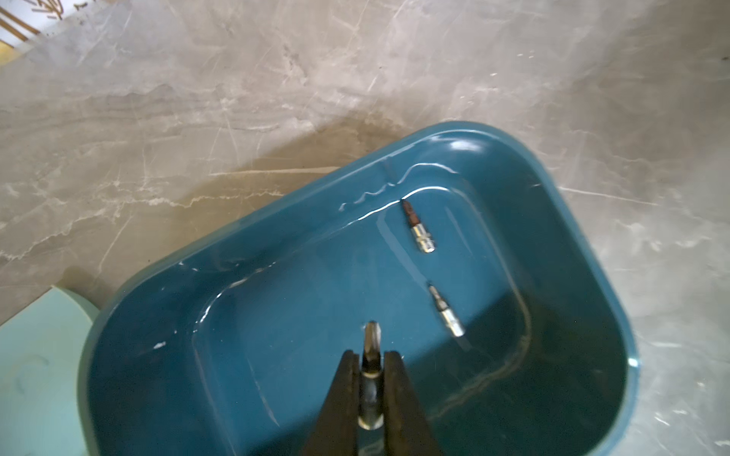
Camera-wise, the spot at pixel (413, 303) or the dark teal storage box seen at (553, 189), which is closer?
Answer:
dark teal storage box seen at (553, 189)
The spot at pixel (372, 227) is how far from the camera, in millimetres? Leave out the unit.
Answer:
190
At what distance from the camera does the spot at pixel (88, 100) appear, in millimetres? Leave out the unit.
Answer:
206
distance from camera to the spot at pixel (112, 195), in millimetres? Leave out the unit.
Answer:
195
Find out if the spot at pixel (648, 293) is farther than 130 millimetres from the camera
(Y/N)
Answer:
Y.
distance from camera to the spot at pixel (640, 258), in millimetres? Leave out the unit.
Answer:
195
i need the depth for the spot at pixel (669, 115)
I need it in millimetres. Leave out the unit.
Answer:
210
